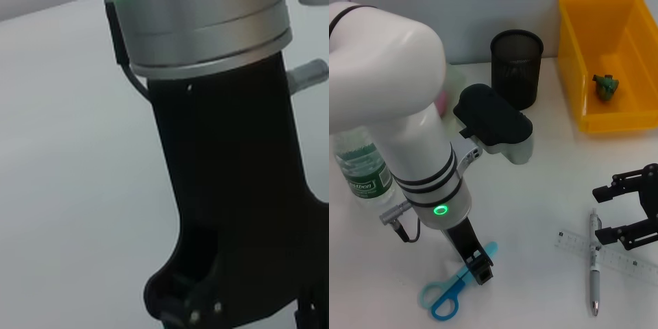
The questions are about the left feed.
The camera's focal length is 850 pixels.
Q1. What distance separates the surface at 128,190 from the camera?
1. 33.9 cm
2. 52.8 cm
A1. 2

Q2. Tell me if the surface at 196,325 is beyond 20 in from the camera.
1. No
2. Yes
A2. 1

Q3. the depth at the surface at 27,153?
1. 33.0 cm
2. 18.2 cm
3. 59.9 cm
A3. 3

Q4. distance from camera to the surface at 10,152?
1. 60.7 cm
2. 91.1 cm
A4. 1

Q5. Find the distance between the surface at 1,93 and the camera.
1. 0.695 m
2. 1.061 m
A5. 1

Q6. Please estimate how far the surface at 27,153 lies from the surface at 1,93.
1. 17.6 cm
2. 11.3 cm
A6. 2

